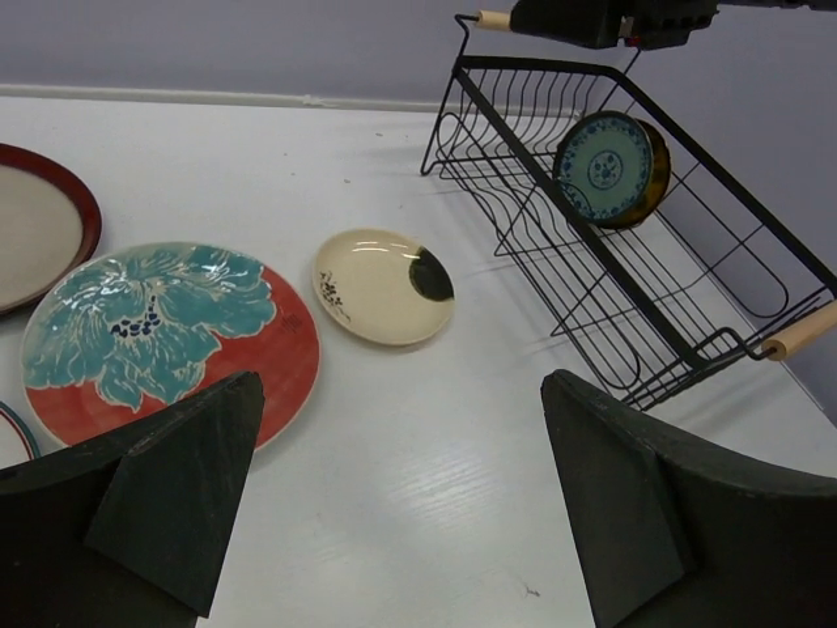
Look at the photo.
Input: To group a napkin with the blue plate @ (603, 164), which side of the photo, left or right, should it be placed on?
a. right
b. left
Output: a.
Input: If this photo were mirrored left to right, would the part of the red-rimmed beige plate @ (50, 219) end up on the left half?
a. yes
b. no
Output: b.
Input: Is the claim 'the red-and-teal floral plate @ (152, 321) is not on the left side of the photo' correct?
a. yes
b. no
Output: b.
